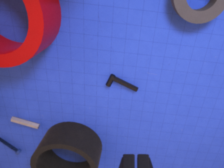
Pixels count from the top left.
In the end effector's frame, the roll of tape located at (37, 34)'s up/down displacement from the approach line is 0.03 m up.
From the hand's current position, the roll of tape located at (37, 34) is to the left.
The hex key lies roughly 0.17 m from the fingertips.
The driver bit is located 0.25 m from the end effector's fingertips.
